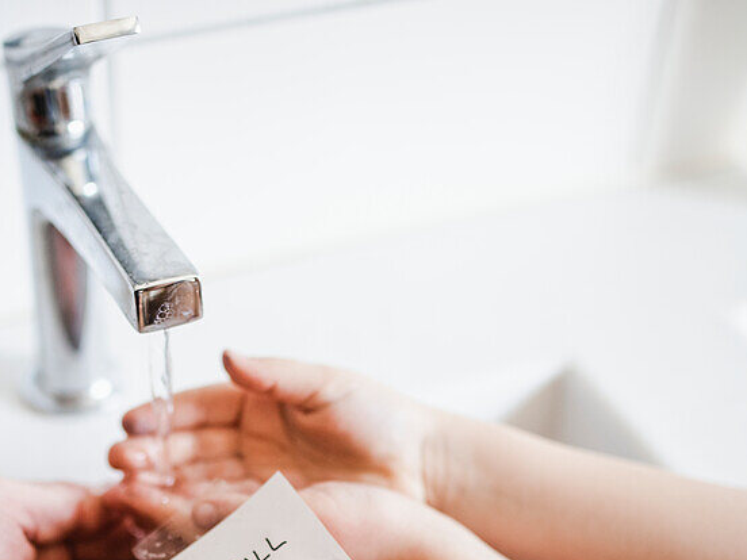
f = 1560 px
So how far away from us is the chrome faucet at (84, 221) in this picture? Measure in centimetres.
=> The chrome faucet at (84, 221) sits about 58.3 centimetres away.
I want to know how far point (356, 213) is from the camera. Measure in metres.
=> 0.796 metres from the camera.
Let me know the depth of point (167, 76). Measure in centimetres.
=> Estimated at 69.9 centimetres.
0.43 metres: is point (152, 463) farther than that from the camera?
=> Yes.
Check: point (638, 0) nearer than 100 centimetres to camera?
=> Yes.
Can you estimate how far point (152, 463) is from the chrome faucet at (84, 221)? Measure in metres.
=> Around 0.112 metres.
